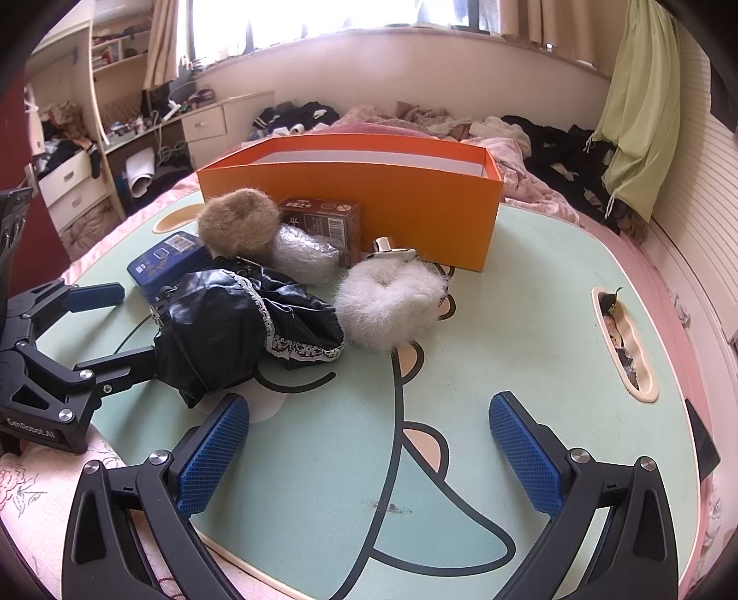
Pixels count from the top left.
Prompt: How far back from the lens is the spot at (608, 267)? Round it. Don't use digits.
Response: Twenty centimetres.

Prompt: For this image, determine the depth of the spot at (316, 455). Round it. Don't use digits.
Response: Ten centimetres.

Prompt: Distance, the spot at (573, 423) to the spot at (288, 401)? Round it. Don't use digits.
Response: Thirteen centimetres.

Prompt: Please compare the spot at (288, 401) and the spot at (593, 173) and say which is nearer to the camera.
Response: The spot at (288, 401).

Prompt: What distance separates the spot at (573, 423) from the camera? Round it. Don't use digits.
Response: Ten centimetres.

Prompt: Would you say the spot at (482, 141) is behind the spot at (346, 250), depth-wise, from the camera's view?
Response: Yes.

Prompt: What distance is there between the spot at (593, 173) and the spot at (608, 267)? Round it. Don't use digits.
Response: Ninety-six centimetres.

